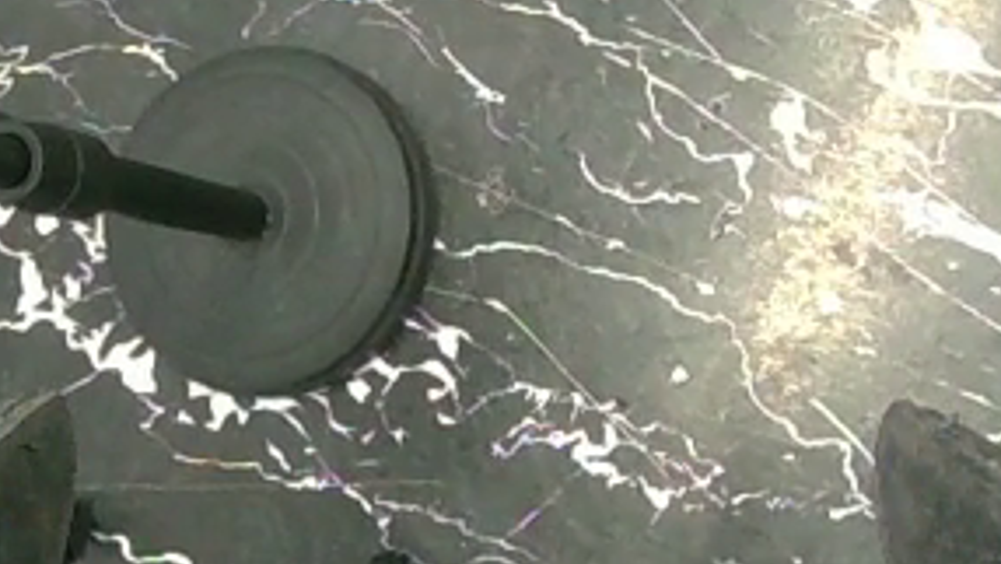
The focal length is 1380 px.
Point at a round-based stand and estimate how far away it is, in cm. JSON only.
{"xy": [285, 310], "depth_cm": 43.4}
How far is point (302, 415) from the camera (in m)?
0.45
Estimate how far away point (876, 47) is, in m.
0.40
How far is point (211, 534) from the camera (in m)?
0.46
